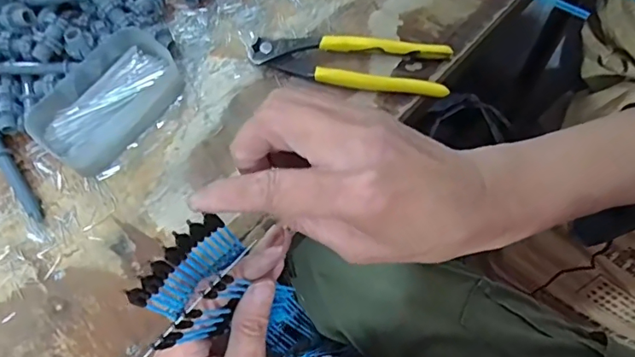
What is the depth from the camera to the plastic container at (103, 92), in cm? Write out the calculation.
Edge pixels: (52, 155), (164, 47)
Actual span across the line of sight ≈ 12.6 cm
Apparent span = √((164 - 52)² + (155 - 47)²) = 156 px
Focal length ≈ 510 px
Depth = focal length · actual span / apparent span = 510 · 12.6 / 156 = 41.2 cm
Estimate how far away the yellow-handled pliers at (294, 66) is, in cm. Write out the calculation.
Edge pixels: (256, 39), (449, 57)
Actual span across the line of sight ≈ 16.2 cm
Apparent span = √((449 - 256)² + (57 - 39)²) = 194 px
Depth = focal length · actual span / apparent span = 510 · 16.2 / 194 = 42.6 cm
